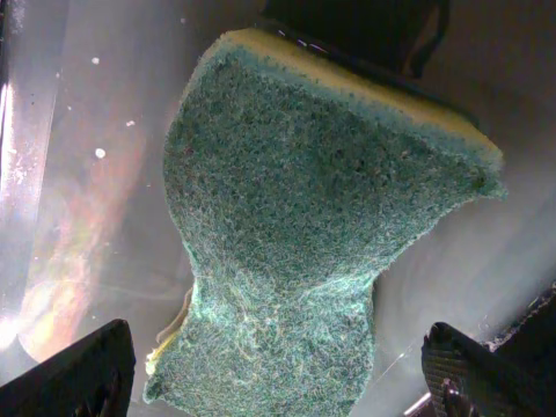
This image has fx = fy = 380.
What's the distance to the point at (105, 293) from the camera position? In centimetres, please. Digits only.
14.1
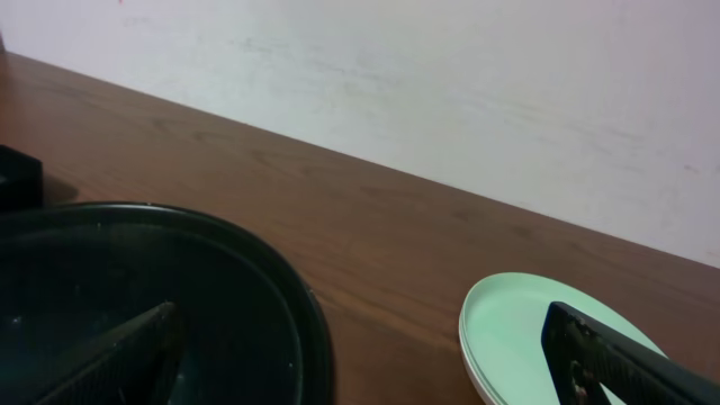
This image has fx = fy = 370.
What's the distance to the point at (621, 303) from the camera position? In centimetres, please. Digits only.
41.9
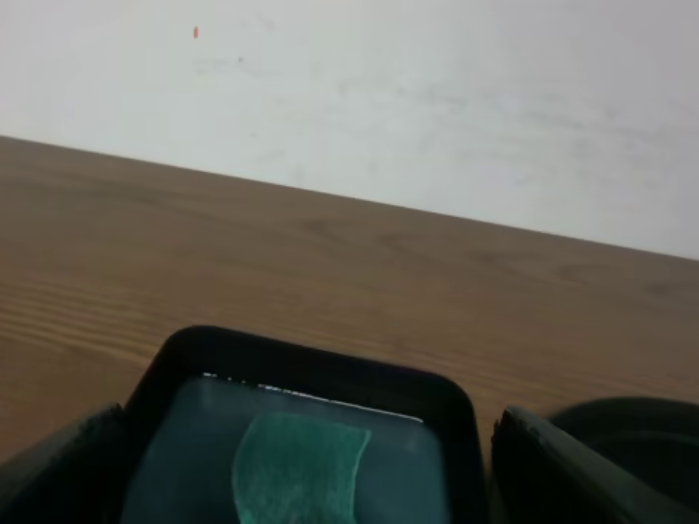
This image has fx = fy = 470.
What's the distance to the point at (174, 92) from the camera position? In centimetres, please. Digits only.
54.6
